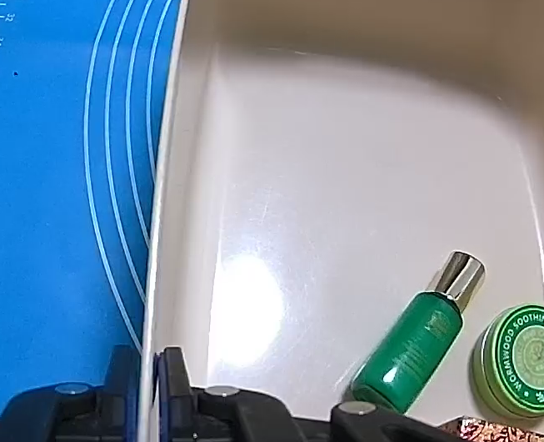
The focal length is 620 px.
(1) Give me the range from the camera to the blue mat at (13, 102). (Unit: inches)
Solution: approximately 10.9 inches
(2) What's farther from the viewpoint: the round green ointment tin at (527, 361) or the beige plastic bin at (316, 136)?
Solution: the beige plastic bin
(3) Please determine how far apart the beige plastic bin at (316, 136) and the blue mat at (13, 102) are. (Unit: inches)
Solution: approximately 5.8 inches
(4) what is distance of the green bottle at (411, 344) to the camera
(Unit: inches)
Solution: approximately 9.2 inches
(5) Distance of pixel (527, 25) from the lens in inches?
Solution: approximately 11.7 inches
